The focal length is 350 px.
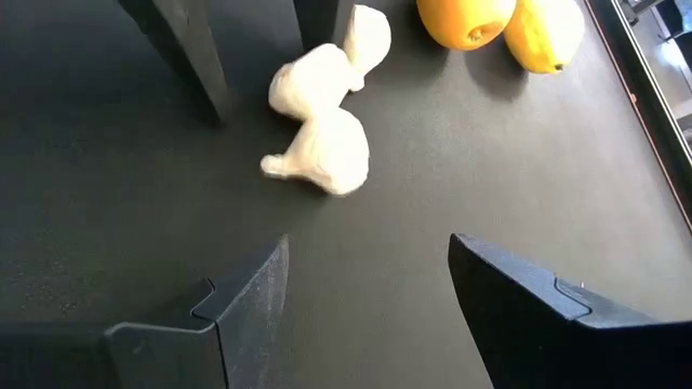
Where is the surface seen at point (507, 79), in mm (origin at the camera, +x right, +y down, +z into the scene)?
(122, -88, 266)

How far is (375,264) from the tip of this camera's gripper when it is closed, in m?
0.049

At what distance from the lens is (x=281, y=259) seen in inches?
3.72

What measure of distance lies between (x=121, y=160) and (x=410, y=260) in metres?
0.124

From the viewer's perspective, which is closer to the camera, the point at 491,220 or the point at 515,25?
the point at 491,220

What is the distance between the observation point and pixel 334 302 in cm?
14.2

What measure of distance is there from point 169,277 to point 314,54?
10.0cm

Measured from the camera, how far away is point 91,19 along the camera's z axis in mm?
130

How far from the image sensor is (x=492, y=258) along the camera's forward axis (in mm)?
86

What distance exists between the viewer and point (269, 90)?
5.74 inches

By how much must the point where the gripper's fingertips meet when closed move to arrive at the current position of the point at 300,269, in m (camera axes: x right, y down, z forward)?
(-0.029, 0.011, 0.030)

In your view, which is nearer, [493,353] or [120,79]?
[493,353]

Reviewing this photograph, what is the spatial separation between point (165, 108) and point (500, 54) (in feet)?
0.808

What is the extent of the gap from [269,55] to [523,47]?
0.637 ft

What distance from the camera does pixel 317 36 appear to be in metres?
0.156

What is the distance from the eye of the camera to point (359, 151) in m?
0.139

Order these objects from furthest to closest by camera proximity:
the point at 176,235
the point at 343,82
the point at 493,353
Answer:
the point at 343,82 > the point at 176,235 > the point at 493,353

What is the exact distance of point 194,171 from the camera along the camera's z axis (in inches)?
5.13

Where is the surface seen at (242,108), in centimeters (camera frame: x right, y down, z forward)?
(-4.3, -3.6, 14.8)

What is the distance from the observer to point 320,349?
133mm

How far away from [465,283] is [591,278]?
19.7 centimetres

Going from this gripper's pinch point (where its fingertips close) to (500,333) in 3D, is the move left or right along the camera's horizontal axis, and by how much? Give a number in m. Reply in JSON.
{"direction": "right", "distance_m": 0.024}

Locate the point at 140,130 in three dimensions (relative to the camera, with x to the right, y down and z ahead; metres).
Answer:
(-0.074, -0.023, 0.126)

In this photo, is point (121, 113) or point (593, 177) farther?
point (593, 177)

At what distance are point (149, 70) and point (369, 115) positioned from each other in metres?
0.100

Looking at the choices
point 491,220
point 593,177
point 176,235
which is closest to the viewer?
point 176,235

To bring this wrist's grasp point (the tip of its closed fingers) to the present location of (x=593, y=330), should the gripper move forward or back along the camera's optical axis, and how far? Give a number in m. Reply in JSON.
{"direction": "back", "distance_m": 0.054}
